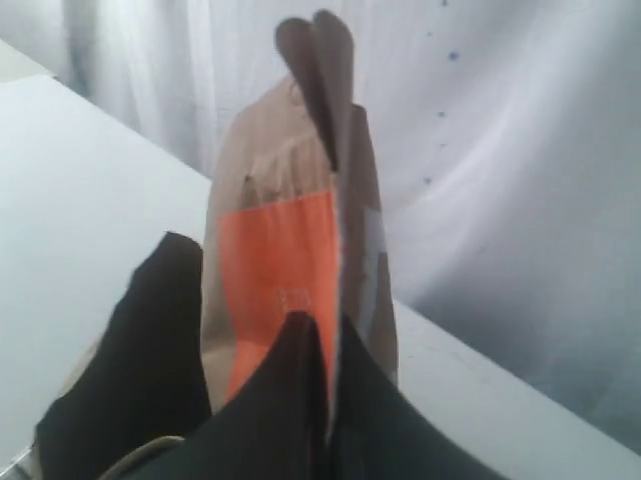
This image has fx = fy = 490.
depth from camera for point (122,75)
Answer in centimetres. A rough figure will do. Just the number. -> 104
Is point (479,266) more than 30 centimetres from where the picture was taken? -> yes
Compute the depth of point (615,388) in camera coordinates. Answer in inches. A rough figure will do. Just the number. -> 26
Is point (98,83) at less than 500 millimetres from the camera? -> no
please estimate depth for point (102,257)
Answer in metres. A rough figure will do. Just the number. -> 0.73
